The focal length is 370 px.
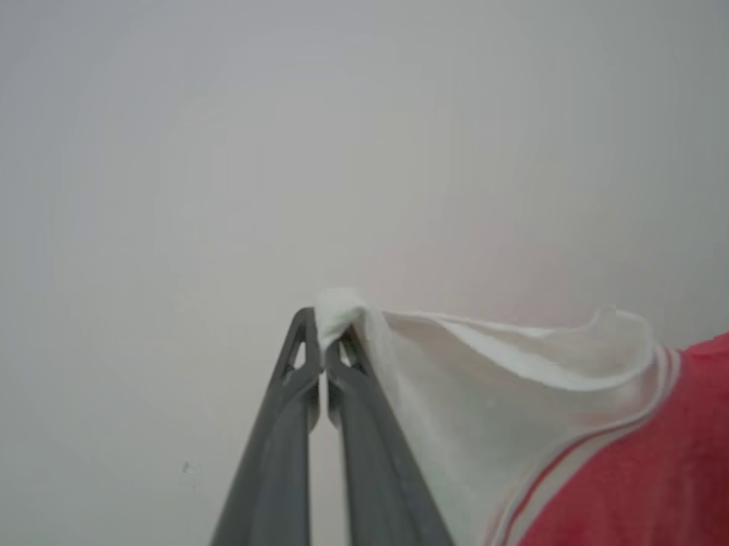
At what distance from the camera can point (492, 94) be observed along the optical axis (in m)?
0.38

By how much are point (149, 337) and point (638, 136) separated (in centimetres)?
53.2

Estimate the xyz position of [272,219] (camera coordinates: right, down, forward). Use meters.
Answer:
(-0.087, -0.051, 0.345)

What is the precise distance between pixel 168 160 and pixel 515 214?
0.35 meters

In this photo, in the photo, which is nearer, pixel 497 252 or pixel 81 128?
pixel 81 128

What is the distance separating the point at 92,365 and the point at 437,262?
0.35m

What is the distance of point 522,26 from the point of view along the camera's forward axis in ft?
1.24

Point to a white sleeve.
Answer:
(484, 402)

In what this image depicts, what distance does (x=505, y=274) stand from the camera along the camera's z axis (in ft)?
1.37

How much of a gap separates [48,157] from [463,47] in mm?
402

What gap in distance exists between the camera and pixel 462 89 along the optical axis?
372mm

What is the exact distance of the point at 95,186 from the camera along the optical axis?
0.30 m

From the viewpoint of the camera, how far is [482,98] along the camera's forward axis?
0.38 m

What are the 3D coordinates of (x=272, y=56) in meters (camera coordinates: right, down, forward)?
(-0.086, -0.204, 0.334)

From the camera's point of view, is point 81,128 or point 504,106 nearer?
point 81,128

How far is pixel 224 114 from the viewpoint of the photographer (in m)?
0.33

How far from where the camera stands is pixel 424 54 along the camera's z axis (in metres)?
0.36
